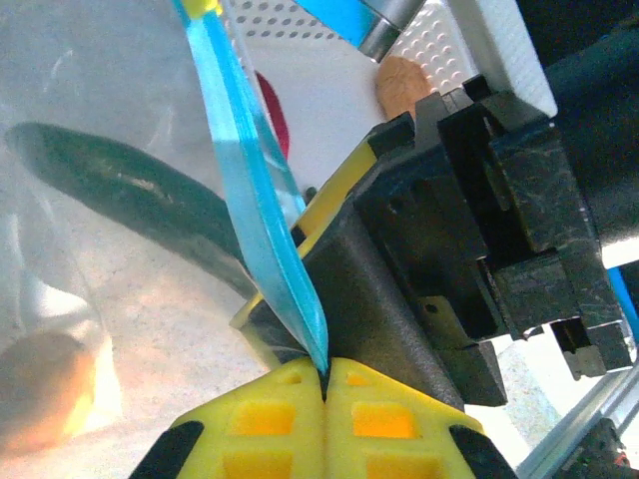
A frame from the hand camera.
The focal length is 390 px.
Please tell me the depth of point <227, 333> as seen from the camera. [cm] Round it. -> Its depth is about 29 cm.
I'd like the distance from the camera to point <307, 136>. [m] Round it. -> It's roughly 0.37 m from the lens.
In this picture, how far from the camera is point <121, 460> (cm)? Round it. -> The depth is 24 cm.
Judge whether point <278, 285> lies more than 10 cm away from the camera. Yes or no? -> No
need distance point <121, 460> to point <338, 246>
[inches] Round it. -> Roughly 10 in in a straight line.
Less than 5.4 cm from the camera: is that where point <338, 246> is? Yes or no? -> No
